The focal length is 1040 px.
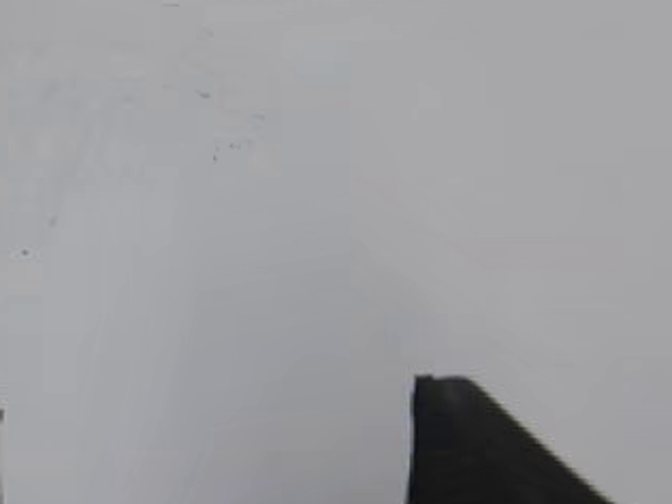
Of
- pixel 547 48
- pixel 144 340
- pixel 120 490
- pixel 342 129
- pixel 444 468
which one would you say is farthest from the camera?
pixel 547 48

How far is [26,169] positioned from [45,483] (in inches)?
5.69

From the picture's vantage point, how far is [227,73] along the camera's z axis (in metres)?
0.482

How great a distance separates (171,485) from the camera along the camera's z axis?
1.186 ft

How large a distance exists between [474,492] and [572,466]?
298mm

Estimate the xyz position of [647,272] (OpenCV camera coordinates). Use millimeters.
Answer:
(124, 8, 440)

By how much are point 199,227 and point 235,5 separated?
0.138 meters

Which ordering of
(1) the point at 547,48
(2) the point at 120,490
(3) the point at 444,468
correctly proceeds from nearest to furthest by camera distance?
1. (3) the point at 444,468
2. (2) the point at 120,490
3. (1) the point at 547,48

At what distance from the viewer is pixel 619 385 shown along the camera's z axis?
1.333 ft

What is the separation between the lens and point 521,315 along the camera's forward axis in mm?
420

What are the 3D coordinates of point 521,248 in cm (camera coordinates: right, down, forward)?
(7.5, -0.1, 44.0)

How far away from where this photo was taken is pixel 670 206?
0.462 m

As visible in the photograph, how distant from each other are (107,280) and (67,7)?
16.3cm

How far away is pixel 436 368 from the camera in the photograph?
0.402m

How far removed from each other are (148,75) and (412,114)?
12.2 centimetres

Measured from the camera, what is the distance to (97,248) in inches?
16.39

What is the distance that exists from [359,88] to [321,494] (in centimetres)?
19.9

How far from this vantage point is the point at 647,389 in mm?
407

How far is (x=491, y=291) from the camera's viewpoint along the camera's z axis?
426 mm

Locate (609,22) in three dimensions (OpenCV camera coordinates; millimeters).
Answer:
(131, -112, 529)

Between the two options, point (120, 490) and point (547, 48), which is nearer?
point (120, 490)

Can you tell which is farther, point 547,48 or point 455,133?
point 547,48

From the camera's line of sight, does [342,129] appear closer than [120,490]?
No
